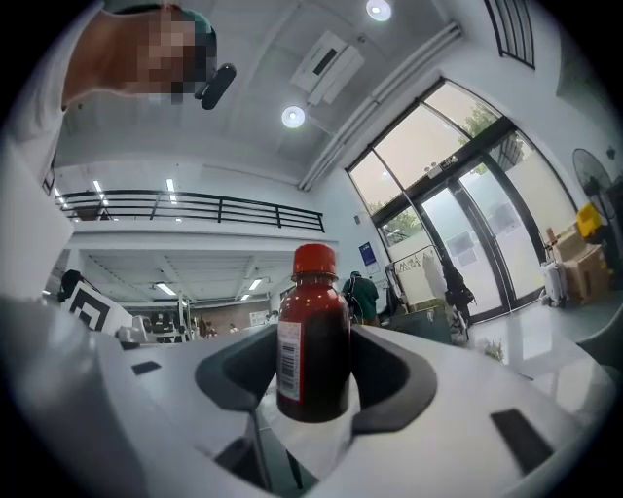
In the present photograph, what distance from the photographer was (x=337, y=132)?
9.718 ft

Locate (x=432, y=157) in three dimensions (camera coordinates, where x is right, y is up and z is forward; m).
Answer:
(2.194, 1.771, 2.028)

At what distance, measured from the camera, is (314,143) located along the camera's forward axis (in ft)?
12.643

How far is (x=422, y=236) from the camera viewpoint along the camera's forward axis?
231.3 centimetres

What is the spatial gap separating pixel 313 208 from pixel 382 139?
254.5 centimetres

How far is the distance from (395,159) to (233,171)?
3907 millimetres

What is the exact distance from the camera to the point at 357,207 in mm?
3138

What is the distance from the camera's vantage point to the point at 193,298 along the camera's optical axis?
429.1 cm

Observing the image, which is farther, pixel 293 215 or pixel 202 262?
pixel 293 215

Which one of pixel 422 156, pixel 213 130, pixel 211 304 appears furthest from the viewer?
pixel 211 304

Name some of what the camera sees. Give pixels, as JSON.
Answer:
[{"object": "red cap", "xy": [314, 260]}]

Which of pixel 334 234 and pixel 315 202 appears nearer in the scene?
pixel 334 234

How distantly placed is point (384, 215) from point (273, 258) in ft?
8.353

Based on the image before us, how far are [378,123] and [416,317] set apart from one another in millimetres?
3975

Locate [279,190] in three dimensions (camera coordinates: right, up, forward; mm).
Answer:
(-975, 1663, 3753)

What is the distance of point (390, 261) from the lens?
9.072 feet

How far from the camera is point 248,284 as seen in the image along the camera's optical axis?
4.309 m

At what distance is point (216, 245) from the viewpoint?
6.812 feet
